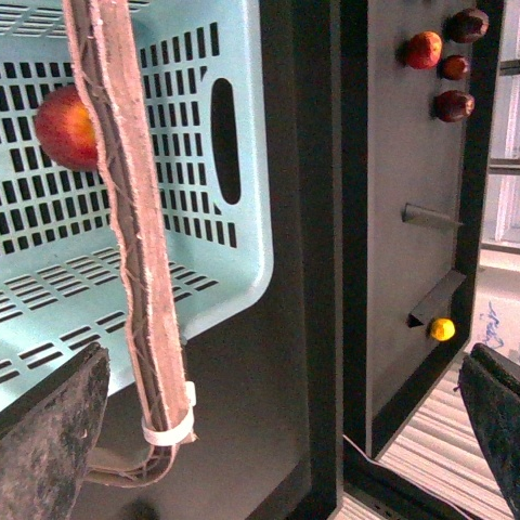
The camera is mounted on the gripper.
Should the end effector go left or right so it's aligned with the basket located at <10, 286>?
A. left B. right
A.
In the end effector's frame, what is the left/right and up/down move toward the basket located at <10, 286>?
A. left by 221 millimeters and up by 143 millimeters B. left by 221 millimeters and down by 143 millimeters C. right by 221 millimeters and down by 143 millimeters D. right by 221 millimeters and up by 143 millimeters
B.
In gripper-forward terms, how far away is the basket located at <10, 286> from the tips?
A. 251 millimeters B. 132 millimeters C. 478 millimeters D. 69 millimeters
A.
